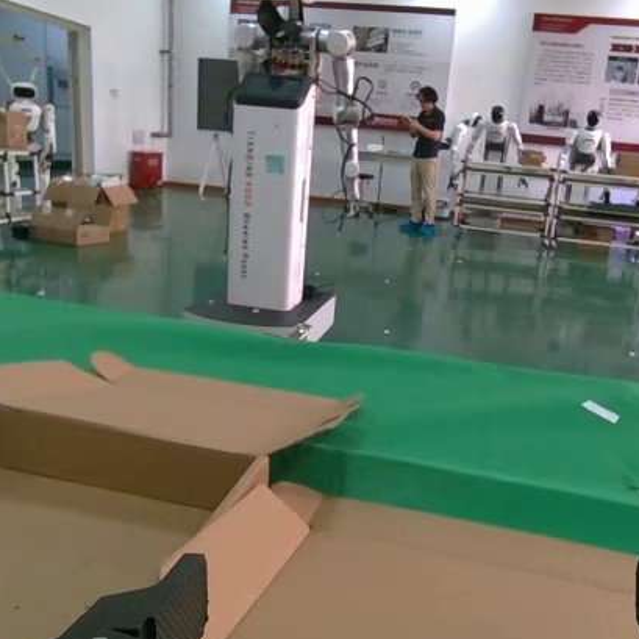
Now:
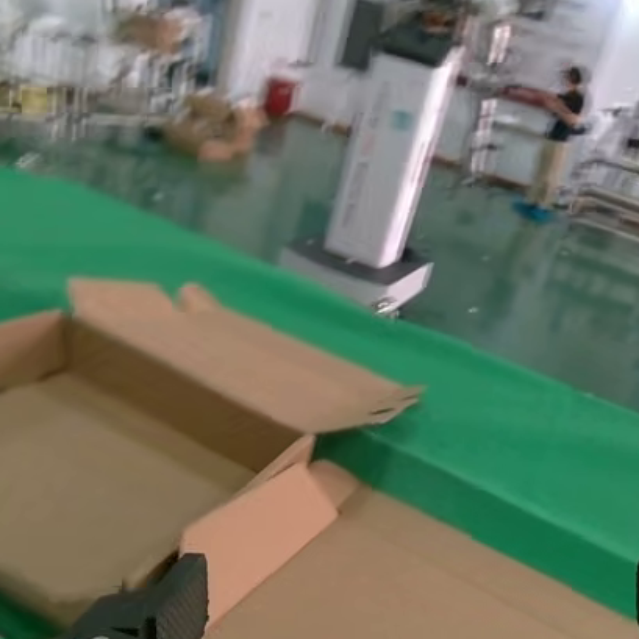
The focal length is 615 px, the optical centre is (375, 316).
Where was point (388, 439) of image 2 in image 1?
[341, 448]
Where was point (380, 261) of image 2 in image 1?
[286, 303]
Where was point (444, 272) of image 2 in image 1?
[349, 304]
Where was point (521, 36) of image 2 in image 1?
[367, 69]
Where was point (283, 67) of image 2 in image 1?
[144, 140]
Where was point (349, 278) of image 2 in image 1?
[259, 327]
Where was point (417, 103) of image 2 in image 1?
[288, 145]
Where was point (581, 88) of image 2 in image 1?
[436, 106]
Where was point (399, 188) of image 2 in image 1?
[288, 229]
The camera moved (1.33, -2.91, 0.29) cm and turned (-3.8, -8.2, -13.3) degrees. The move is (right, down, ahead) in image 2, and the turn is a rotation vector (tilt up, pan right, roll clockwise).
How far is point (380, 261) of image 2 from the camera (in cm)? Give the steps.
Same point in image 1: (286, 303)
Lens distortion: small
Corrected for the turn = (286, 303) rotated by (3.8, 8.2, 13.3) degrees = (384, 253)
Disparity in y = 253 − 261 = -8 px, too small to triangulate
Depth by eye ≈ 264.4 cm
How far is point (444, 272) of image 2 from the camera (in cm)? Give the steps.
Same point in image 1: (349, 304)
Lens distortion: small
Corrected for the turn = (349, 304) rotated by (3.8, 8.2, 13.3) degrees = (445, 268)
Disparity in y = 268 − 272 = -4 px, too small to triangulate
Depth by eye ≈ 380.5 cm
